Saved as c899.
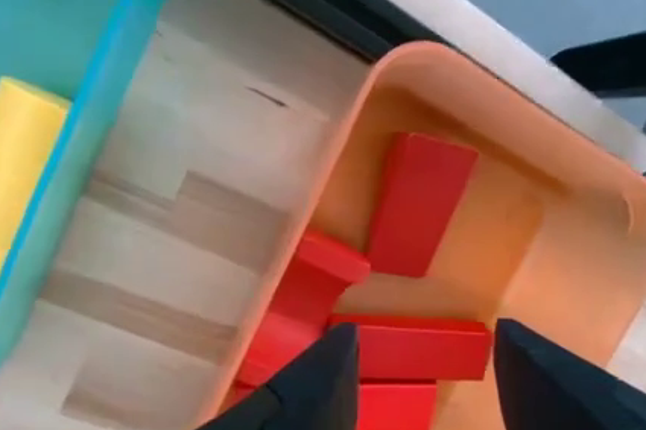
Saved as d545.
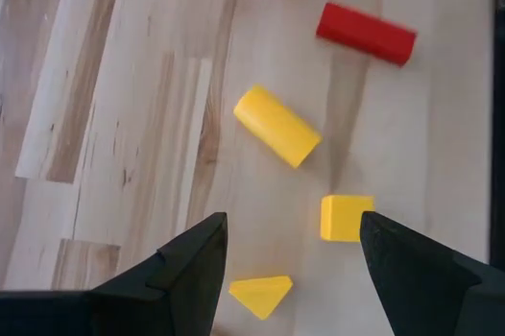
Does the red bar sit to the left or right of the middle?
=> right
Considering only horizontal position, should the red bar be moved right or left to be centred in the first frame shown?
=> left
